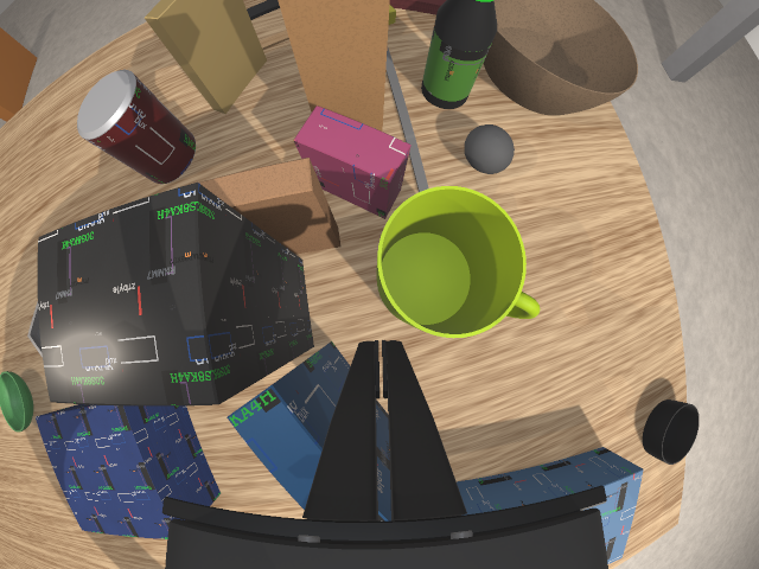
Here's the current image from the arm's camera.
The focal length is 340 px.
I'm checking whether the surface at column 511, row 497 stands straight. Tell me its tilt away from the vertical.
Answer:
0 degrees
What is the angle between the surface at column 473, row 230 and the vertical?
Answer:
0 degrees
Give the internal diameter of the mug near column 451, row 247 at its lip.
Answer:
0.081 metres
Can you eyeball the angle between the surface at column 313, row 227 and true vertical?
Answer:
0 degrees
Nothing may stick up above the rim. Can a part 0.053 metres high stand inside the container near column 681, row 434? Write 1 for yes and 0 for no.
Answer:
0
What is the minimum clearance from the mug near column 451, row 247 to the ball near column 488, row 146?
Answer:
0.065 metres
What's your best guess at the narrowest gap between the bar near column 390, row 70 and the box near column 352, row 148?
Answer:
0.016 metres
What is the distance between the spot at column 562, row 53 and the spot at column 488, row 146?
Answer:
0.221 metres
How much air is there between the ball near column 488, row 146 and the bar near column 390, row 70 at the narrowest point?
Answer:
0.040 metres
